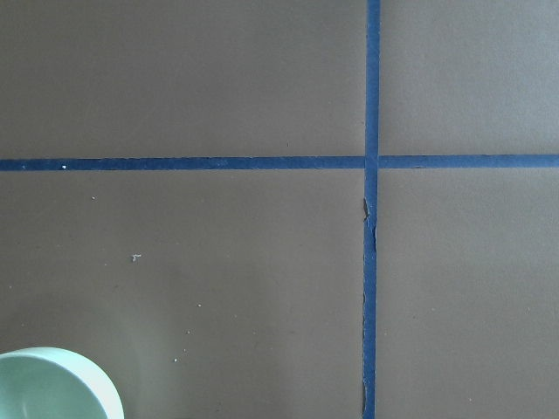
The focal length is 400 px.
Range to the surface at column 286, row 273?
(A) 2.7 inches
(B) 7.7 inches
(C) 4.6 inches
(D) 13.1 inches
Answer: (D)
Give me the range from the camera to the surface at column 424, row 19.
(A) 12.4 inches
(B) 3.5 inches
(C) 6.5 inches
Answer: (A)
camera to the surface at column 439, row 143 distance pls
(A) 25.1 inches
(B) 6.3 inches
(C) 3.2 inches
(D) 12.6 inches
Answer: (D)
